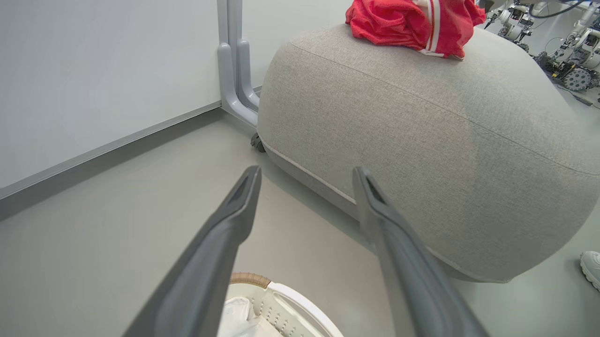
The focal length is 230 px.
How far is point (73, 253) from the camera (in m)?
0.39
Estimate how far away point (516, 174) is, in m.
0.28
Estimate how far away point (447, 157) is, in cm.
31.4
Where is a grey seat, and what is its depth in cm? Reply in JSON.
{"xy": [459, 129], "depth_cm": 30.3}
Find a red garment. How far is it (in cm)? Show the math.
Position in the image: (390, 22)
Edge pixels: (351, 29), (473, 29)
Span in the image = 473 - 351 = 122 px
True span ~ 18.7 cm
Depth = focal length * true span / span in the image = 230 * 18.7 / 122 = 35.3 cm
